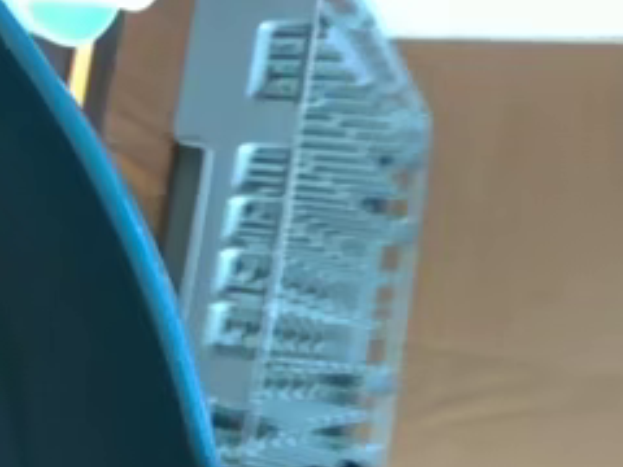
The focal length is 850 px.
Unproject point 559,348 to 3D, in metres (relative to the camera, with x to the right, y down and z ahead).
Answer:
(0.295, 0.140, 1.061)

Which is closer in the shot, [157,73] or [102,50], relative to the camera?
[102,50]

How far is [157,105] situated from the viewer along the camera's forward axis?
61.8cm

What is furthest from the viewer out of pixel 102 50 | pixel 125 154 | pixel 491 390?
pixel 491 390

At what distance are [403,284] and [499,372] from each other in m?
0.158

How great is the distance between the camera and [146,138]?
2.003 ft

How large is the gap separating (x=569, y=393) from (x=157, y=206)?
0.628 metres

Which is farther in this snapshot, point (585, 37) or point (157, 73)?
point (585, 37)

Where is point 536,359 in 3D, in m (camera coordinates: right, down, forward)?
(0.269, 0.154, 1.065)

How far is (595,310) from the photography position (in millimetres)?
1061

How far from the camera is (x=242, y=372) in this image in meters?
0.600

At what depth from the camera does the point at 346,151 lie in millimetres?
934

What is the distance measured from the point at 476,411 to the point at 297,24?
611 millimetres

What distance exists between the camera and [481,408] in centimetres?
106.6

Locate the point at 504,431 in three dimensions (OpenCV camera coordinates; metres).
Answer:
(0.230, 0.241, 1.054)

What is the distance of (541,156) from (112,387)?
105.6 centimetres

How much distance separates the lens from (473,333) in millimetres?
1087

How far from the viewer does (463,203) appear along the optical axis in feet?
3.685

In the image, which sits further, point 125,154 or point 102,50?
point 125,154

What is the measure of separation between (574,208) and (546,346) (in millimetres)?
175

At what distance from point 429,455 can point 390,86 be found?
0.457 metres

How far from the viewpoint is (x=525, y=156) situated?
1118 millimetres

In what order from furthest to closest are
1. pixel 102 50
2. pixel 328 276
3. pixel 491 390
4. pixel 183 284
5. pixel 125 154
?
pixel 491 390 > pixel 328 276 > pixel 183 284 > pixel 125 154 > pixel 102 50
